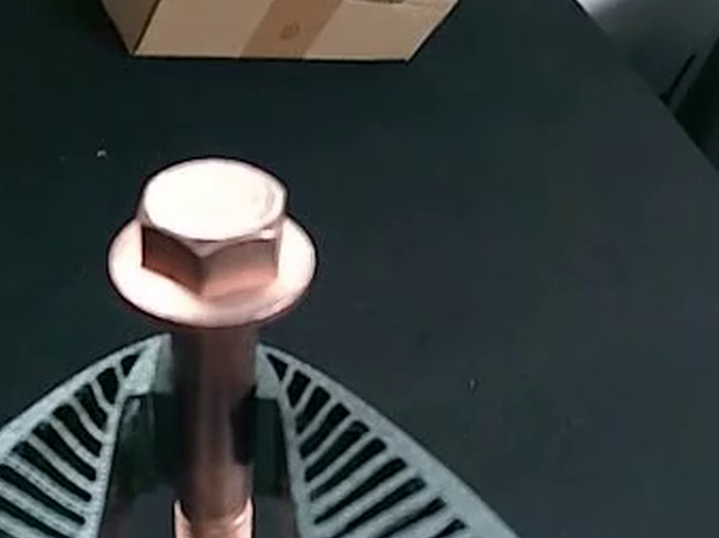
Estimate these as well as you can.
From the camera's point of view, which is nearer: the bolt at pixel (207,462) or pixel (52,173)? the bolt at pixel (207,462)
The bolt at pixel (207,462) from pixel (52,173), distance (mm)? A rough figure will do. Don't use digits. two hundred sixty-seven millimetres
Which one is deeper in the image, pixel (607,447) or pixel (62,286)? pixel (607,447)
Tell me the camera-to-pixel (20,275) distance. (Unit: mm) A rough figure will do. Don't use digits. three hundred twenty-three millimetres
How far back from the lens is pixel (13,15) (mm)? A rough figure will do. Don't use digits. three hundred ninety-two millimetres
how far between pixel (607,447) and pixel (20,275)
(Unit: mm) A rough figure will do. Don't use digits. two hundred fifty-nine millimetres
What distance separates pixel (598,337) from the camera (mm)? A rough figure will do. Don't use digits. four hundred seventy-seven millimetres
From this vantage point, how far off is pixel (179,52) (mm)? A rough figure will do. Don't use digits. four hundred seventeen millimetres
